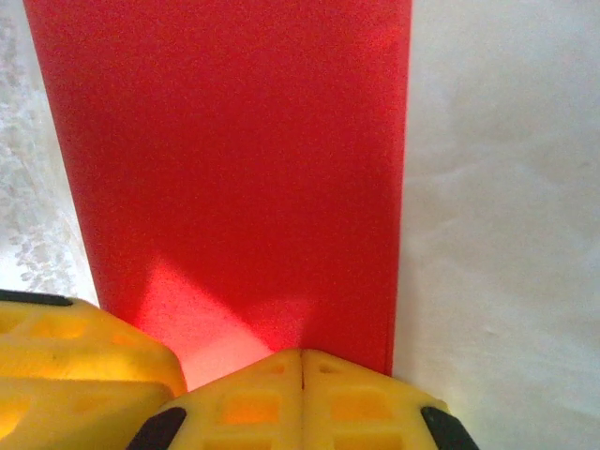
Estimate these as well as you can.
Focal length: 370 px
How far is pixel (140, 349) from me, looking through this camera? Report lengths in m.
Its depth is about 0.079 metres.
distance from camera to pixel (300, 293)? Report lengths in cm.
Its depth is about 8.7 centimetres.
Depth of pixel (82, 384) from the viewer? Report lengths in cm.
Somewhere near 6.3 centimetres.
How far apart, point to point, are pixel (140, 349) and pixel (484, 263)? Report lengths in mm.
70 millimetres
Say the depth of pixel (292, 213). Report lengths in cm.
Maybe 8.2 centimetres.
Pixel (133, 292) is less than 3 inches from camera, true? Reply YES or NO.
NO
